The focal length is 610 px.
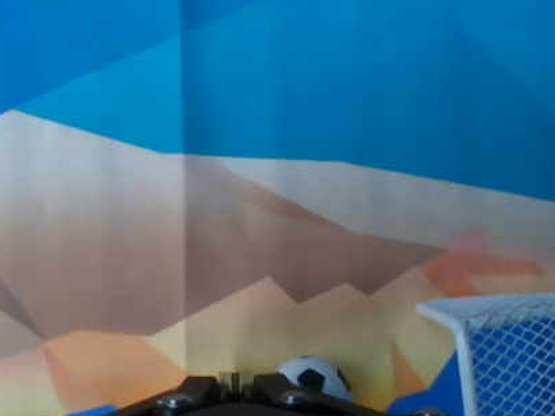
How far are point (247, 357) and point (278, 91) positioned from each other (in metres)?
0.117

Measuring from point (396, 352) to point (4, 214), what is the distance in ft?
0.595

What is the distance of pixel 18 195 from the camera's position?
10.48 inches

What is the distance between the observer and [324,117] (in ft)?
0.893

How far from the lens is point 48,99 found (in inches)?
10.59

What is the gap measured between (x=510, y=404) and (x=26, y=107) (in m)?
0.246

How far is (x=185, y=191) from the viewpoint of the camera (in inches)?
10.56

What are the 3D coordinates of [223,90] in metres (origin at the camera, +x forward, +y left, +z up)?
(0.272, 0.024, 0.052)

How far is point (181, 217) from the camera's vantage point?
0.267m

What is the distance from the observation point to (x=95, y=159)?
268 mm

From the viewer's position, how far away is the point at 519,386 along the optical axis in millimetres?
265

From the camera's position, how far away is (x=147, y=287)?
0.867 ft

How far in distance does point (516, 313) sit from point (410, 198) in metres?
0.068

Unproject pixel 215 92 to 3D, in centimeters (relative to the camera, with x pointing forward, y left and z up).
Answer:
(27.2, 2.8, 5.1)

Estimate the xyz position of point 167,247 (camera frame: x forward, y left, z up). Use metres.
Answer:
(0.266, 0.048, -0.017)

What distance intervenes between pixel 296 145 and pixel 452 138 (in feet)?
0.223

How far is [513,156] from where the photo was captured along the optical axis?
27.3 centimetres
